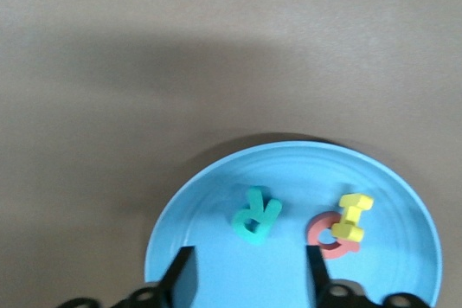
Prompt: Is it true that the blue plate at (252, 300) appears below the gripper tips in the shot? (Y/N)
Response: Y

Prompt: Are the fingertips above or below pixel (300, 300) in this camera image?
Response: above

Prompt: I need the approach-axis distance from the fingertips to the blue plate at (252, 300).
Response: ~2.9 inches

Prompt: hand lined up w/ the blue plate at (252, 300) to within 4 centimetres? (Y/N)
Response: N

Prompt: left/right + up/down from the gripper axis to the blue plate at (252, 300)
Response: left 0.1 inches, down 2.7 inches

